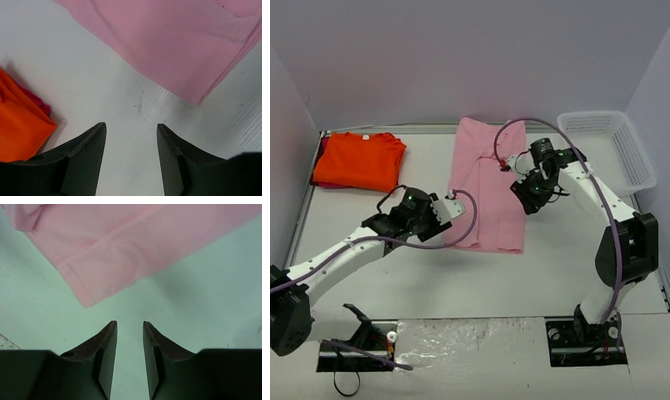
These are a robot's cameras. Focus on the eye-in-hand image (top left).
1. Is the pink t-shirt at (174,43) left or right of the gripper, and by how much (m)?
right 0.055 meters
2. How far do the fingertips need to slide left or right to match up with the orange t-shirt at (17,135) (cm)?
left 21.1 centimeters
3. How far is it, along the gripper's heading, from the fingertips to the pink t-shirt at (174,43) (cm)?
roughly 13.2 centimeters
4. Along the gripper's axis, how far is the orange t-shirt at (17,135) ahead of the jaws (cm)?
roughly 7.0 centimeters
